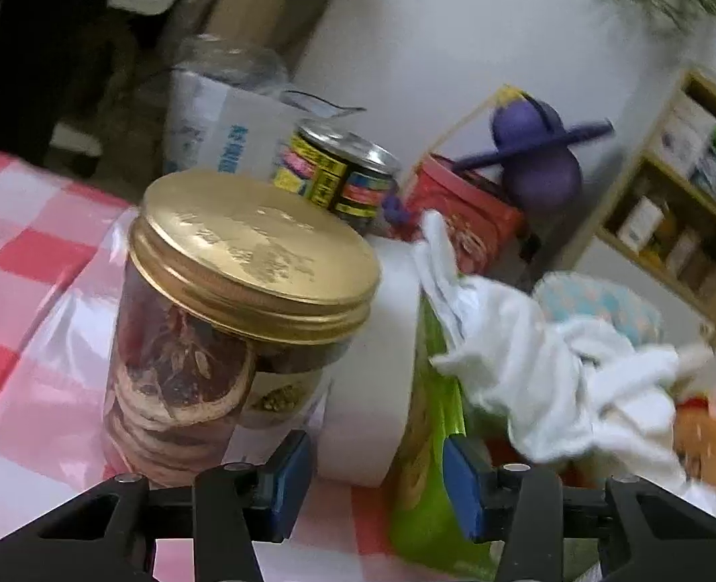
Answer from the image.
Q1. Guess how far the spot at (402, 227) is from the lens. Measure in inches. A rough figure will do.
A1. 42 in

Q2. How much farther into the scene does the spot at (139, 115) lie than the spot at (210, 103) in inches? A rough figure will do.
A2. 7 in

Q3. What's the depth of the spot at (388, 377) in this frame in inches? A rough figure will do.
A3. 8 in

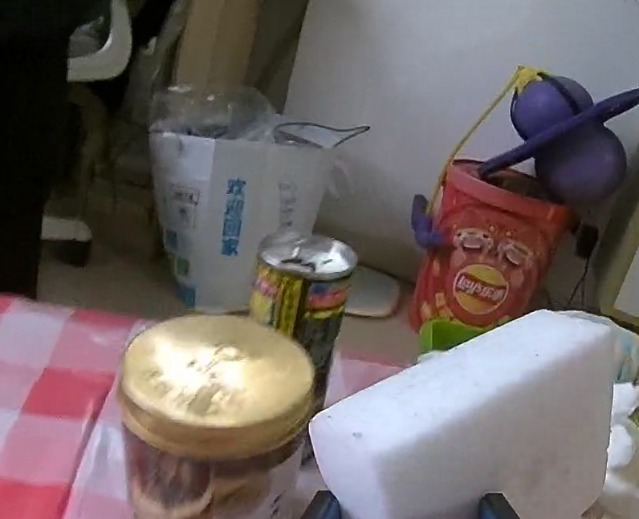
Q4. Guess how far the spot at (449, 479) is from the lens. Measure in inches. A rough figure will do.
A4. 5 in

Q5. How much farther into the scene does the spot at (72, 216) lie than the spot at (19, 436) in inches? A rough figure will do.
A5. 39 in

Q6. What's the depth of the spot at (377, 138) in this frame in inches? A rough figure will do.
A6. 53 in

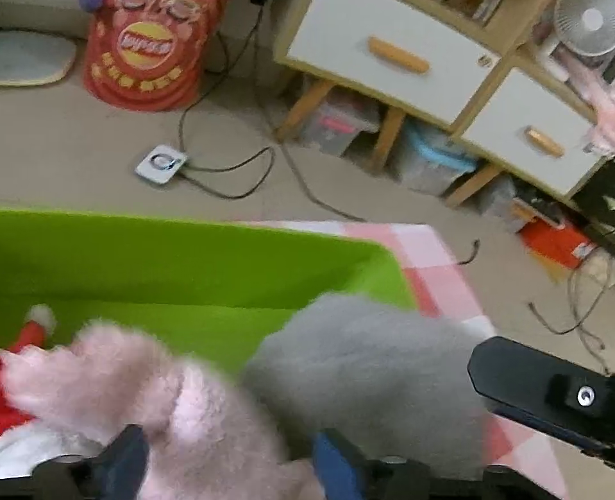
Q7. Guess how far the spot at (430, 31) is from the lens. Measure in inches. A rough figure will do.
A7. 30 in

Q8. How much farther into the scene does the spot at (24, 196) lie than the spot at (108, 468) in inches? A rough figure will do.
A8. 22 in

Q9. What's the depth of the spot at (534, 78) in this frame in inches? A rough figure will do.
A9. 33 in

